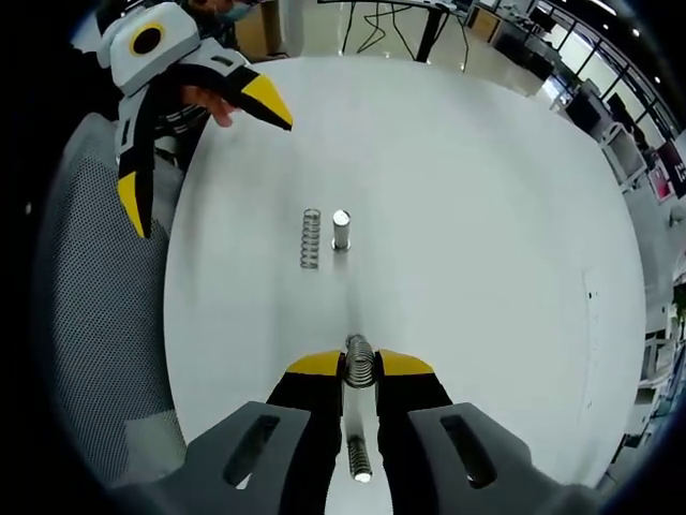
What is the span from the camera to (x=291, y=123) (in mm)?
130

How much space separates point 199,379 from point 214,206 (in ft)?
0.591

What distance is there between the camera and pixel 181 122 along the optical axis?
15.28 inches

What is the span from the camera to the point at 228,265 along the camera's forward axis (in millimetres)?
193

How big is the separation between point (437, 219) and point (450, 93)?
0.271m

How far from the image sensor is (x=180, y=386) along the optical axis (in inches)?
5.95

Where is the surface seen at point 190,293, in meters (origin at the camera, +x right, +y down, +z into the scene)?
(-0.160, 0.040, 0.182)

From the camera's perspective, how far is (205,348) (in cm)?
16.8

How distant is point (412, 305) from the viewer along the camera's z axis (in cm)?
19.3

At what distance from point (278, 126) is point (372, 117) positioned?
17.4 centimetres

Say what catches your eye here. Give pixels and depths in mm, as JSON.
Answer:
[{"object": "bare pin", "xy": [341, 230], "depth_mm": 158}, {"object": "held spring", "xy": [361, 357], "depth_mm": 113}, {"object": "loose spring", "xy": [312, 237], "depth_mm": 205}]

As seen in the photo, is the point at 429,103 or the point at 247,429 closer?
the point at 247,429

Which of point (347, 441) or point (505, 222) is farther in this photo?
point (505, 222)

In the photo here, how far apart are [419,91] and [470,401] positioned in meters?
0.429

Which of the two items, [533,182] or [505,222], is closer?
[505,222]

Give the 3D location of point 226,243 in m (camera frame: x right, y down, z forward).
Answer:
(-0.123, -0.010, 0.199)

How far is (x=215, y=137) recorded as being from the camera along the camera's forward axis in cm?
24.0

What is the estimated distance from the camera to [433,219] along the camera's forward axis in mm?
220
